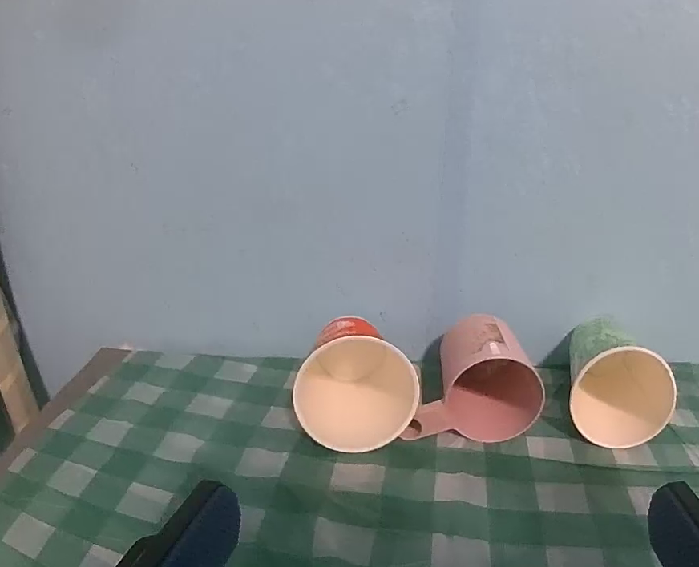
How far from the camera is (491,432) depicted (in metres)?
0.35

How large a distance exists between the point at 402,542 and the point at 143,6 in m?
0.49

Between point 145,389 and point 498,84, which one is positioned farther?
point 145,389

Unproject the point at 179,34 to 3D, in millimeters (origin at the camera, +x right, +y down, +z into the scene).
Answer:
(-164, -228, 392)

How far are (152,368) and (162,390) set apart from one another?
0.150ft

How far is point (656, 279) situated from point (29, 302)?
2.271 feet

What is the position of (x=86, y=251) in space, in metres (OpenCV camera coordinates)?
(-0.281, -0.040, 0.471)

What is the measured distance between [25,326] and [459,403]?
515 millimetres

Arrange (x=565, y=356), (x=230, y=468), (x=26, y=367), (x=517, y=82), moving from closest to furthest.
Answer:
(x=230, y=468) < (x=517, y=82) < (x=565, y=356) < (x=26, y=367)

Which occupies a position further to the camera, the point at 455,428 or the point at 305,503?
the point at 455,428

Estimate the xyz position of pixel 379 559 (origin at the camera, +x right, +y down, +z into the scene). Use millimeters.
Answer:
(12, 153, 243)

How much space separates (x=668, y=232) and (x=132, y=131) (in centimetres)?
52.1

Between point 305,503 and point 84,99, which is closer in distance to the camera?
point 305,503

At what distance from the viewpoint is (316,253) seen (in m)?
0.45

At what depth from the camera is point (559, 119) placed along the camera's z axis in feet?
1.25

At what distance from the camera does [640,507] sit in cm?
26.3

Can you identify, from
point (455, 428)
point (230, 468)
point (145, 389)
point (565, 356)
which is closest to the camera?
point (230, 468)

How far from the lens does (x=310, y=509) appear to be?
0.28 m

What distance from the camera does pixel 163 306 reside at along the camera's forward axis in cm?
48.1

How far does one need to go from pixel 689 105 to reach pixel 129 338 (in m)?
0.61

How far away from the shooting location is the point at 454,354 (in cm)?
36.9

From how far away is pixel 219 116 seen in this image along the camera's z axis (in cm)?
41.5

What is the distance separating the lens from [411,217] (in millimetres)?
427
